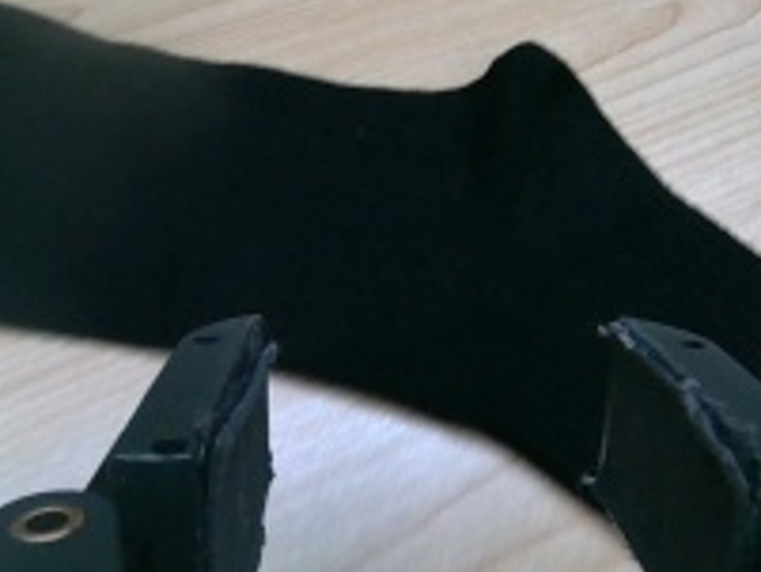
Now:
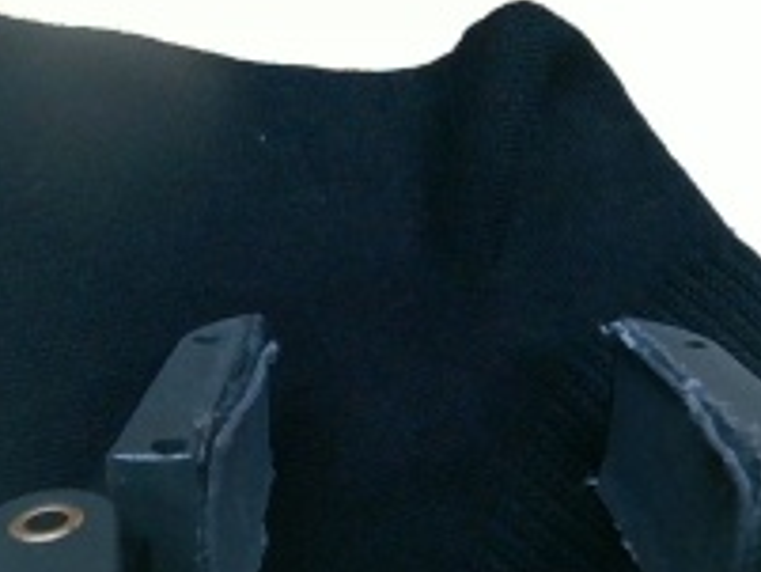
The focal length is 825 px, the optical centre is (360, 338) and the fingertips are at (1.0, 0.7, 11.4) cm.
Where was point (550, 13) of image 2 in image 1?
[547, 52]
